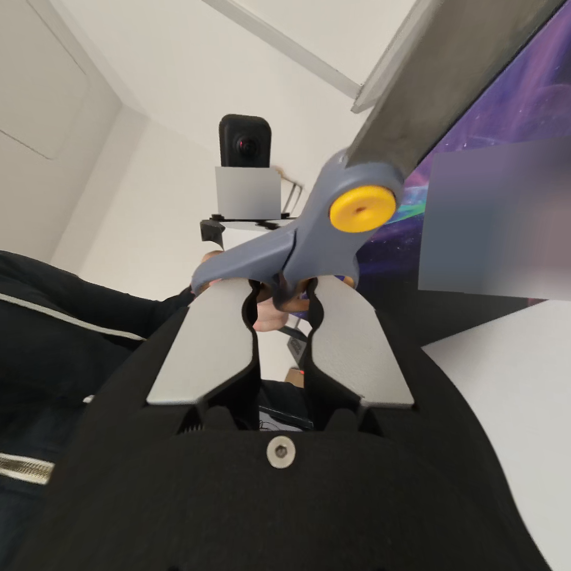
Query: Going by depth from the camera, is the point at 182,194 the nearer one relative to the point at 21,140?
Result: no
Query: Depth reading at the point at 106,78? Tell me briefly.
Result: Estimated at 1258 mm.
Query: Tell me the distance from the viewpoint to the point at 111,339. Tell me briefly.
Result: Close to 329 mm.
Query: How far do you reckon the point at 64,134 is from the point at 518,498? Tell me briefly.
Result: About 1892 mm.
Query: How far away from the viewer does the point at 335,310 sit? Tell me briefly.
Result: That's 93 mm.
